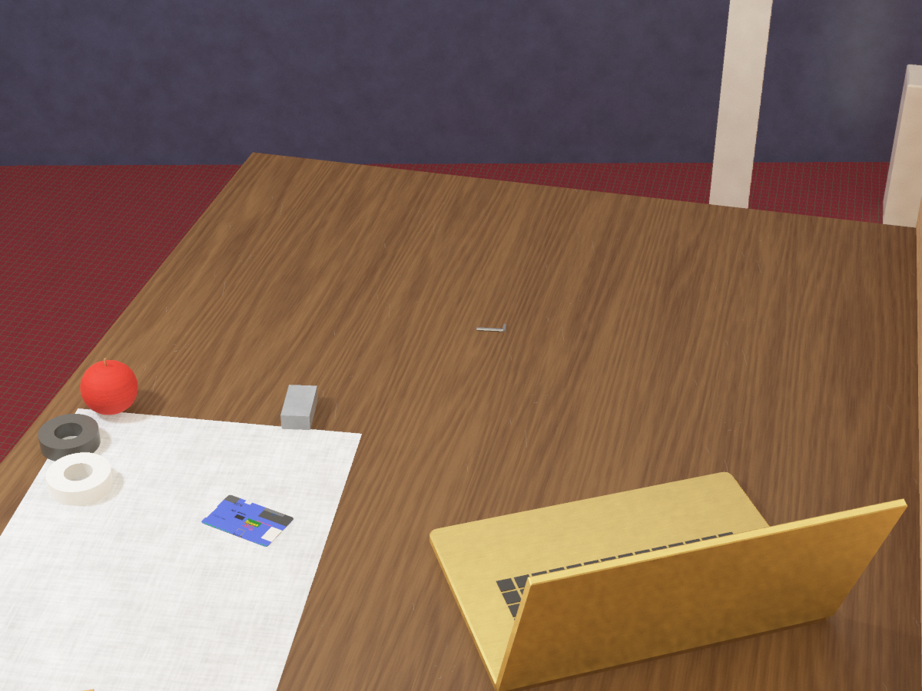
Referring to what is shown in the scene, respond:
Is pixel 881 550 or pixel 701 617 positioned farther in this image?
pixel 881 550

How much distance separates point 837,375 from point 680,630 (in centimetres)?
56.6

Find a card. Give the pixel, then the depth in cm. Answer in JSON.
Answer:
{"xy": [247, 520], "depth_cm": 163.3}

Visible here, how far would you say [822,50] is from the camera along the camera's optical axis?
12.723ft

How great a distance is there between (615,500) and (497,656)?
0.271 m

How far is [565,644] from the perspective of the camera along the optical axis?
1369 millimetres

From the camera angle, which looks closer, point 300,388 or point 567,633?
point 567,633

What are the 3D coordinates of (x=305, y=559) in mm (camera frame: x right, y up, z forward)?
(-163, -224, 1583)

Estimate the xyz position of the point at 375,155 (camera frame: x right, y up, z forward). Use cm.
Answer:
(-22.8, 50.7, 402.7)

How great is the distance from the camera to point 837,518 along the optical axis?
131.5 cm

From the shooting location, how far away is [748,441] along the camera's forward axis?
175.5 cm

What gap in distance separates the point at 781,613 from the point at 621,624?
0.188 m

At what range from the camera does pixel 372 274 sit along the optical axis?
6.792 ft

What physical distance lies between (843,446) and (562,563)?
0.401 meters

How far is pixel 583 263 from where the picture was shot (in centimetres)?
209.5

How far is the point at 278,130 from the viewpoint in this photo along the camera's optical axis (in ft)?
13.071

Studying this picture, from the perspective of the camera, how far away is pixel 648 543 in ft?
5.207

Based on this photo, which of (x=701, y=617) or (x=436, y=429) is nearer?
(x=701, y=617)
